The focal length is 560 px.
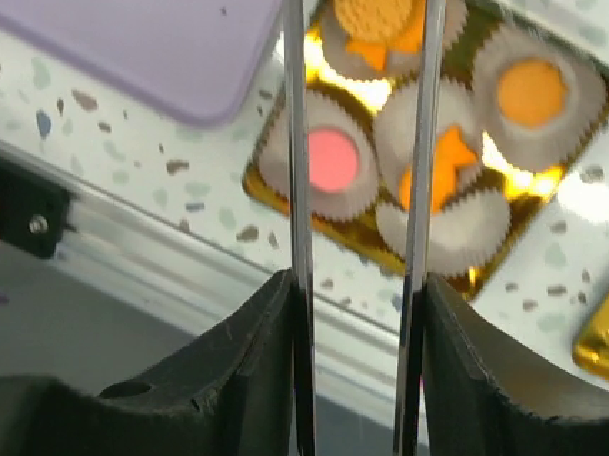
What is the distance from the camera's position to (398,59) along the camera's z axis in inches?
13.20

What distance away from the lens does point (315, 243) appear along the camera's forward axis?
1.408 ft

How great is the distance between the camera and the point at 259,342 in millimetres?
99

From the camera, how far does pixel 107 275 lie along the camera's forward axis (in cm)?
48.8

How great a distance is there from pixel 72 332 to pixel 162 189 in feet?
0.581

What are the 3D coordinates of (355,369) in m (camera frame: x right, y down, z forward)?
(0.043, 0.117, 0.466)

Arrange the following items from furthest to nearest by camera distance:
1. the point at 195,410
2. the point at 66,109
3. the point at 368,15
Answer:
the point at 66,109
the point at 368,15
the point at 195,410

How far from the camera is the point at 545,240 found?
0.379 metres

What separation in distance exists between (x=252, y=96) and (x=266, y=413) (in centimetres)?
31.7

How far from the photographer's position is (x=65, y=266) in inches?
19.51

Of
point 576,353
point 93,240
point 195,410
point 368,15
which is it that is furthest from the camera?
point 93,240

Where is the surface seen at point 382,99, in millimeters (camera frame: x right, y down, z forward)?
(49, -80, 345)

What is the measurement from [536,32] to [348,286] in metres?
0.229

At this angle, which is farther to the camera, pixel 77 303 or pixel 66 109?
pixel 77 303

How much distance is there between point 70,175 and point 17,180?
3.9 centimetres

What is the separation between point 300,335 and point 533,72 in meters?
0.254

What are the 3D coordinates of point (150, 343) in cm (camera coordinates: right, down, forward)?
(-13.2, 10.1, 50.7)

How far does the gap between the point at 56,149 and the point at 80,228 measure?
6.6 centimetres

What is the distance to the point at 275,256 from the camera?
17.44 inches

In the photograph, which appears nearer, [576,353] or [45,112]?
[576,353]

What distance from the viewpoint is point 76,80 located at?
0.421 metres

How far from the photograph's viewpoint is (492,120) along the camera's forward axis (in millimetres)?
331

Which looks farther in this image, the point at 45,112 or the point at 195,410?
the point at 45,112
